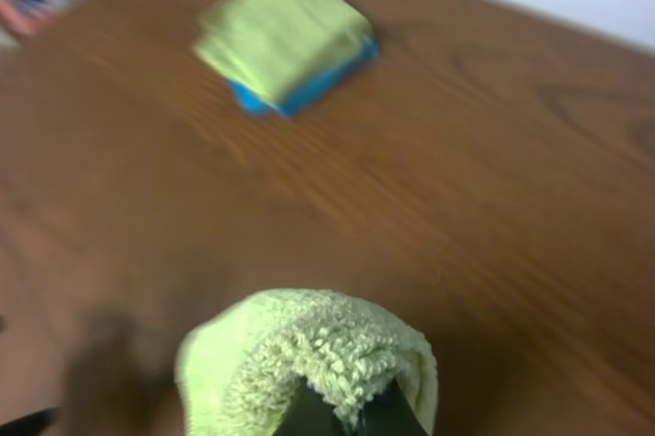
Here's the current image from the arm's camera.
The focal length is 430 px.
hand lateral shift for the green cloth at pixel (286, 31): Left: 6.3 cm
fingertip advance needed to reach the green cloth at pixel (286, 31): 42.2 cm
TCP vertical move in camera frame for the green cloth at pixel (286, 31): Up
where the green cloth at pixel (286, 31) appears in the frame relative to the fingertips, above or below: Above
